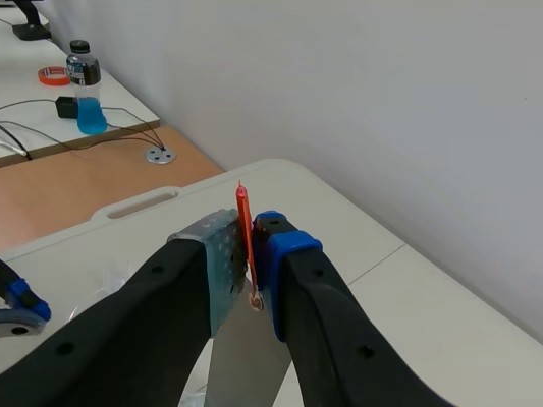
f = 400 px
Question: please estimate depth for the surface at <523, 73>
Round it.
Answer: around 46 centimeters

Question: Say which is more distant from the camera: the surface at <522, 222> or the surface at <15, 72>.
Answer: the surface at <15, 72>

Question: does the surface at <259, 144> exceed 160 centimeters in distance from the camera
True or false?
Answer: false

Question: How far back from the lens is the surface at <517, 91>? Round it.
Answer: around 47 centimeters

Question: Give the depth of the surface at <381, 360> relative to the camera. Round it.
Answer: around 6 centimeters

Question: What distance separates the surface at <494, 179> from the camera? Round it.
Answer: around 53 centimeters

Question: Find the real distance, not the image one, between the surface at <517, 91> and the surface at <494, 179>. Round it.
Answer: around 12 centimeters

